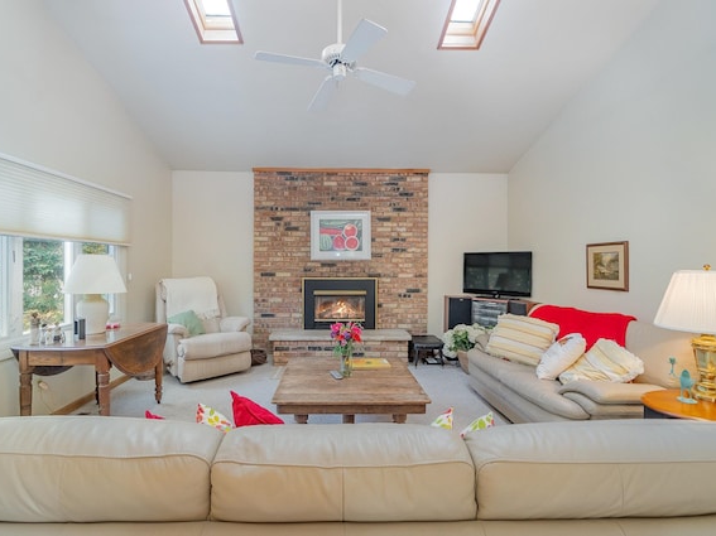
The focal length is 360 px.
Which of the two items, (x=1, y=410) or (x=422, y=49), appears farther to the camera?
(x=422, y=49)

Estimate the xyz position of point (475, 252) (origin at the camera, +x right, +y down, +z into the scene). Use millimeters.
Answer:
(1547, -202, 4875)

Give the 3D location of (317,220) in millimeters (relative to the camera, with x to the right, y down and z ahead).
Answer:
(-544, -638, 4821)

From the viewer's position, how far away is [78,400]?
2983 millimetres

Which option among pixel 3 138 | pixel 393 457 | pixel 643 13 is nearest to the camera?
pixel 393 457

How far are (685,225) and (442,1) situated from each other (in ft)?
7.72

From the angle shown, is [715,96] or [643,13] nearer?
[715,96]

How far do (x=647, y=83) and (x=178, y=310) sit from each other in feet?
15.6

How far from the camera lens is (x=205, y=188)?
4.84m

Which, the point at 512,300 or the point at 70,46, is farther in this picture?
the point at 512,300

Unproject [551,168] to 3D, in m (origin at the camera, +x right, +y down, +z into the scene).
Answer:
(2.12, -1.10, 4.09)

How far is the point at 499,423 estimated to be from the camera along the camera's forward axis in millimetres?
2885

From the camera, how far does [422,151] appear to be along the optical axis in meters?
4.57

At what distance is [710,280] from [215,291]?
14.1ft

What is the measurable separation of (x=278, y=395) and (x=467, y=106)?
3.37 meters

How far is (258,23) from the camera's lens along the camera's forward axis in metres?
2.93

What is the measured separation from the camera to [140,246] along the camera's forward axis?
13.3ft

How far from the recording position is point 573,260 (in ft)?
12.1

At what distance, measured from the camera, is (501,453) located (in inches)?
32.1

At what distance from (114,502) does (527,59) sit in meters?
4.02

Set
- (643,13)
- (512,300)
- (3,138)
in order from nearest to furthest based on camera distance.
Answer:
(3,138) < (643,13) < (512,300)

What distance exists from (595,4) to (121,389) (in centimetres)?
521

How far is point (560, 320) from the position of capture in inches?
127
